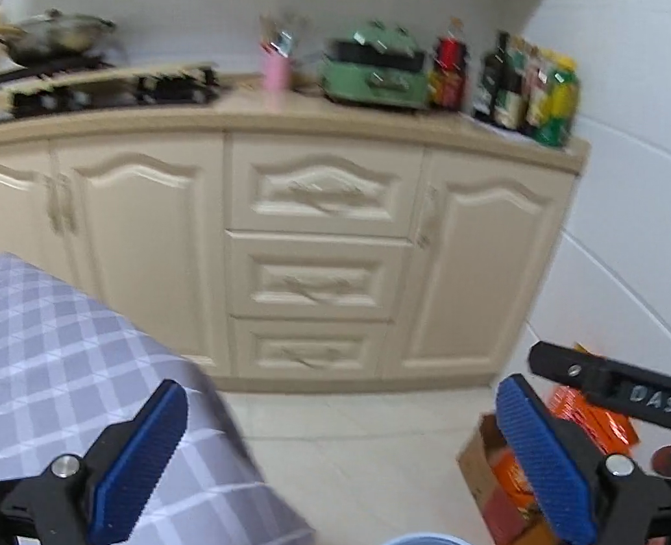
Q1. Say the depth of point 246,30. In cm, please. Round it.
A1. 106 centimeters.

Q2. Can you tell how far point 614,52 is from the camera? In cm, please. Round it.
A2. 64 centimeters.

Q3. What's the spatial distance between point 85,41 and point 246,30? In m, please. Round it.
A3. 0.50 meters.

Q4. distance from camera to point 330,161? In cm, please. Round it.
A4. 76 centimeters.

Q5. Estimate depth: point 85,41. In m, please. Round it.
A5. 0.80 meters.

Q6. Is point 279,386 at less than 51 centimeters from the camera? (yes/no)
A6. No.

